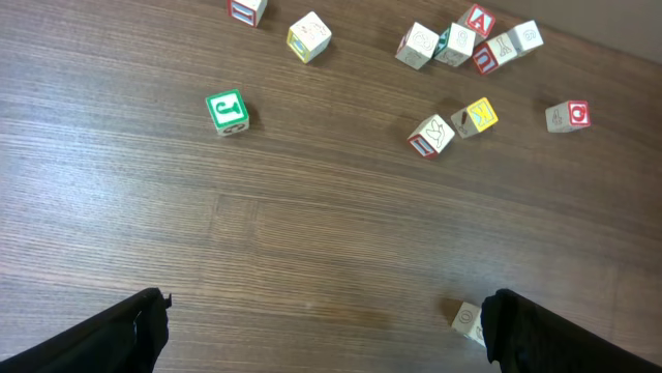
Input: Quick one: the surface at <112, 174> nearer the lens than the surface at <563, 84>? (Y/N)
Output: Y
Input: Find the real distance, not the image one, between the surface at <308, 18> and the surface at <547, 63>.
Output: 31.4 cm
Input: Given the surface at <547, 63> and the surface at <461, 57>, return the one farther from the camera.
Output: the surface at <547, 63>
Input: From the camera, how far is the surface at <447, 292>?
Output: 35.7 cm
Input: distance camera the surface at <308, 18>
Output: 32.3 cm
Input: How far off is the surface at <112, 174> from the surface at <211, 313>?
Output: 15.2 cm
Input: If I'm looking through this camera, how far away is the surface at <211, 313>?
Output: 30.3 cm
